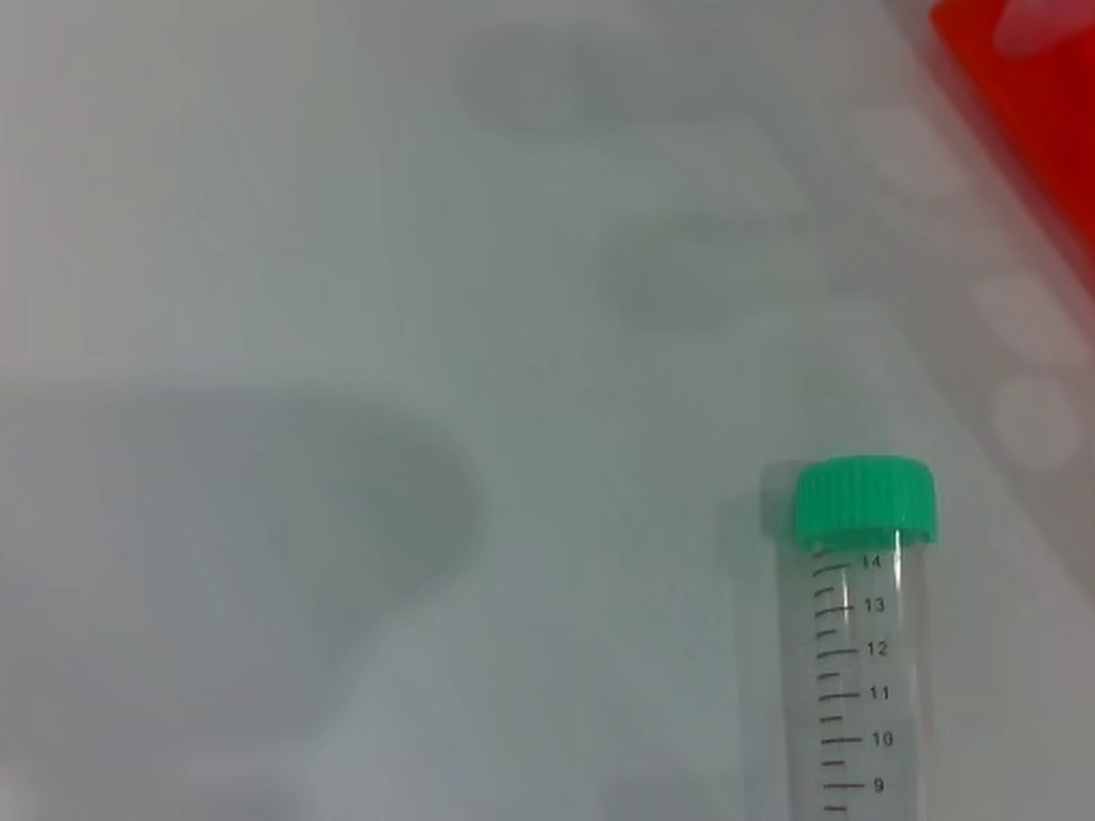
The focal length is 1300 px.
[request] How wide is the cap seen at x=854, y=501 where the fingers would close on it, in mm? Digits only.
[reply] 13
